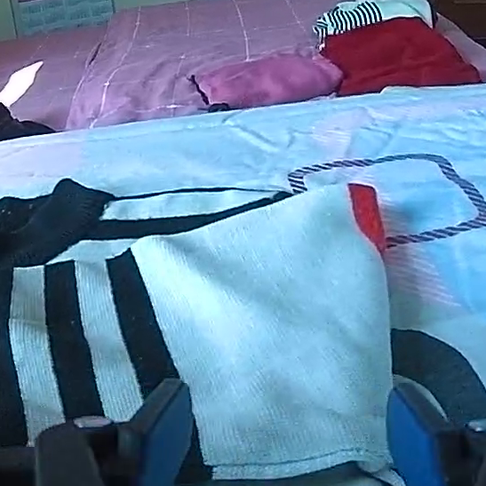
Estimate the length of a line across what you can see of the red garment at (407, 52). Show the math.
True span ≈ 26.4 cm
Opposite edges: (330, 61), (456, 48)
Span in the image = √((456 - 330)² + (61 - 48)²) = 127 px
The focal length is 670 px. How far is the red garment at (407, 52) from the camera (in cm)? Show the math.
Distance from the camera = focal length × true span / span in the image = 670 × 26.4 / 127 = 139.3 cm
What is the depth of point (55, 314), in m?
0.322
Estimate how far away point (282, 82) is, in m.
1.217
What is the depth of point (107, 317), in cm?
32.4
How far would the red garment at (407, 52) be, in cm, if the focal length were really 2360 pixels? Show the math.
Distance from the camera = focal length × true span / span in the image = 2360 × 26.4 / 127 = 490.6 cm
